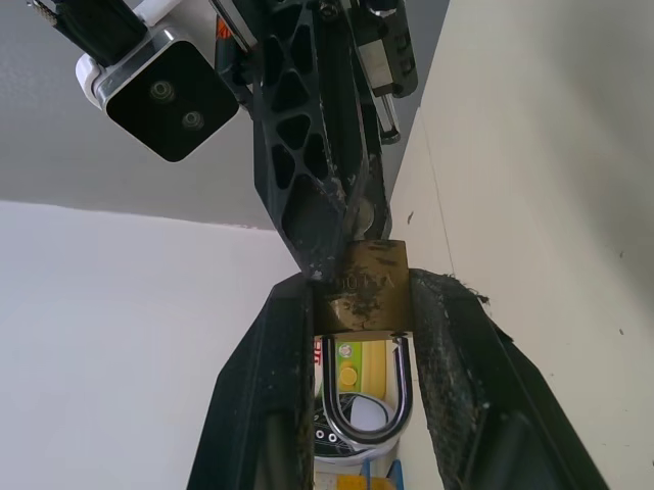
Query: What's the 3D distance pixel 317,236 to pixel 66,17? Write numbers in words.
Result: Eleven centimetres
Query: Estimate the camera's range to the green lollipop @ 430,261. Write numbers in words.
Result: Can't see any green lollipop
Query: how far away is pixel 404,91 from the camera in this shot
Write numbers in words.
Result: Fifteen centimetres
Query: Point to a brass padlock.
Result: 360,289
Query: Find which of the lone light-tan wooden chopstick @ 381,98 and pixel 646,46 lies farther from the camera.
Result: Lone light-tan wooden chopstick not found
